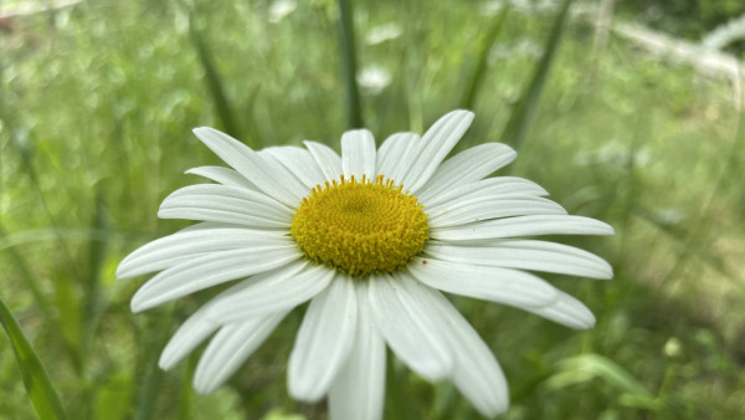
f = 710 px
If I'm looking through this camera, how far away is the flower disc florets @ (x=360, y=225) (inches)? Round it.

3 in

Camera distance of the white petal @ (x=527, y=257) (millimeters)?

73 mm

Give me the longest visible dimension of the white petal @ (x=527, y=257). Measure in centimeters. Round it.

2 cm

